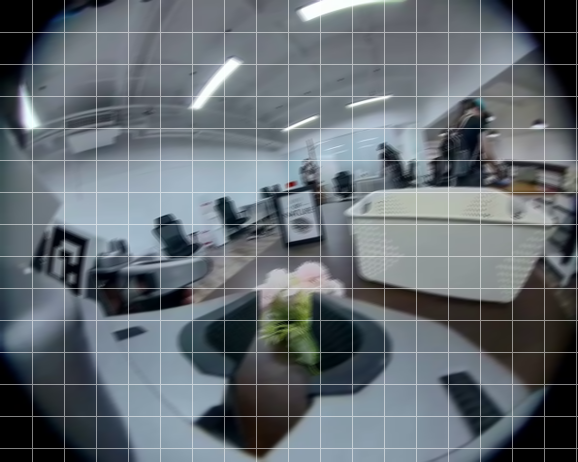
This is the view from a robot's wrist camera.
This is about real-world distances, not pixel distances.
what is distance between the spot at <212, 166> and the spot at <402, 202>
Just about 4.17 m.
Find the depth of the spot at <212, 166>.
About 3.34 m from the camera.
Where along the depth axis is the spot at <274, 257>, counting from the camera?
0.45 m from the camera.
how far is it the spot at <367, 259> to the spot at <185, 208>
Estimated: 3.62 m.
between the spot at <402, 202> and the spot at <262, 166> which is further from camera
I think the spot at <262, 166>.
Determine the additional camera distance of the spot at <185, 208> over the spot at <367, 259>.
Something like 2.55 m.
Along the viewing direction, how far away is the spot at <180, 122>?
Maybe 2.24 m.
